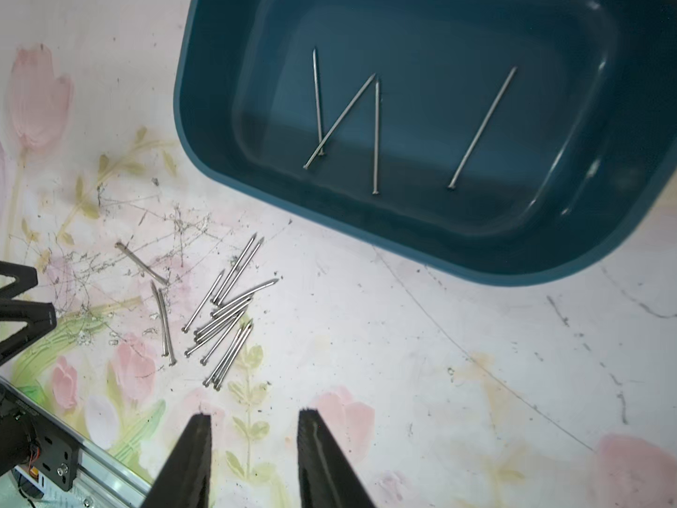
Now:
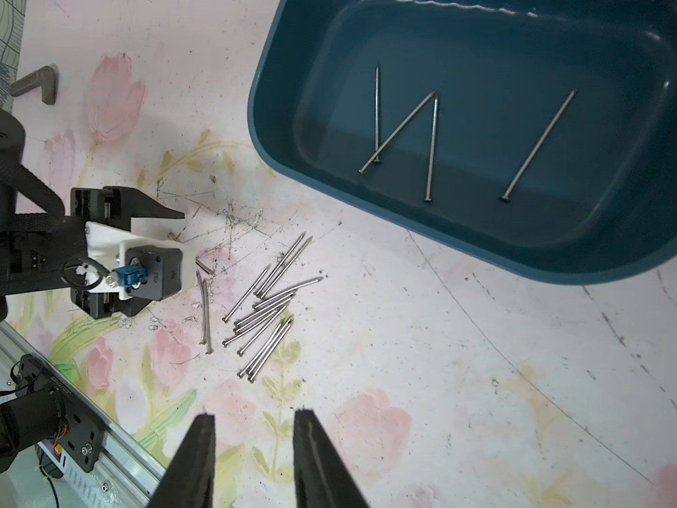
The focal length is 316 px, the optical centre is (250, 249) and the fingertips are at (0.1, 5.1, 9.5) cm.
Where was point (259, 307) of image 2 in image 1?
[217, 314]
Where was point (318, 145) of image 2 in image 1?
[260, 141]
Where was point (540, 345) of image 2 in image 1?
[491, 332]
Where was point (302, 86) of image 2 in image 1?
[237, 75]
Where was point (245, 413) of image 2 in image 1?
[215, 420]
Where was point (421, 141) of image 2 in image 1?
[365, 130]
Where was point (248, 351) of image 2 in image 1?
[211, 359]
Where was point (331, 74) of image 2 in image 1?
[267, 60]
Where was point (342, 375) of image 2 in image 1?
[305, 375]
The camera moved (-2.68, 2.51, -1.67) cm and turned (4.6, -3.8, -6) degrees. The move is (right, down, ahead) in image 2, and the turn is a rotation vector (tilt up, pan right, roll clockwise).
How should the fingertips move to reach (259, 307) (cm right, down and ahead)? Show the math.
Match in image 1: (217, 314)
Lens distortion: small
With the camera's turn undone = (217, 314) rotated by (-4.6, 3.8, 6) degrees = (230, 338)
Shift in y = 338 - 307 = 31 px
Pixels from centre = 338 - 249 = 89 px
Depth = (focal length * move down - pixels from centre * move ahead) / shift = (316 * 2.51 - 89 * (-1.67)) / 31 = (793.16 - (-148.63)) / 31 = 941.79 / 31 = 30.4 cm
Right of the camera: about 0.8 cm
Down from the camera: about 5.2 cm
Offset = (right, down, depth) - fingertips = (0.8, 5.2, 30.4) - (0.1, 5.1, 9.5) = (0.7, 0.1, 20.9) cm
If I closed now, would that point be between the fingertips? no
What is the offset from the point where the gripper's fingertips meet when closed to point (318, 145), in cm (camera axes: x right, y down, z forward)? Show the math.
Match in image 1: (260, 141)
Lens distortion: small
With the camera's turn undone = (260, 141) rotated by (-4.6, 3.8, 6) degrees = (290, 171)
Shift in x = 290 - 318 = -28 px
Pixels from centre = 290 - 250 = 40 px
Depth = (focal length * move right - pixels from centre * move ahead) / shift = (316 * (-2.68) - 40 * (-1.67)) / (-28) = (-846.88 - (-66.8)) / (-28) = -780.08 / (-28) = 27.9 cm
Right of the camera: about 6.0 cm
Down from the camera: about -8.6 cm
Offset = (right, down, depth) - fingertips = (6.0, -8.6, 27.9) - (0.1, 5.1, 9.5) = (5.9, -13.7, 18.4) cm
If I closed now, would that point be between the fingertips? no
